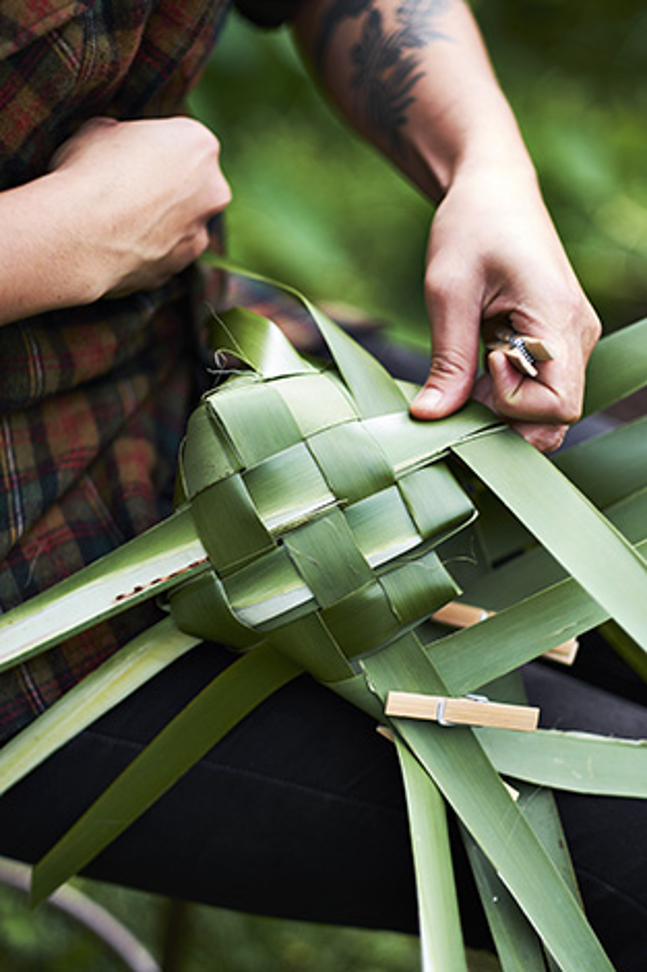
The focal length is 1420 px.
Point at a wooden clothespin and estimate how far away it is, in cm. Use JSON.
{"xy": [461, 712], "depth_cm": 65.7}
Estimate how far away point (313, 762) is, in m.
0.720
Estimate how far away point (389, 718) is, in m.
0.666
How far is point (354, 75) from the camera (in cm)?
89.8
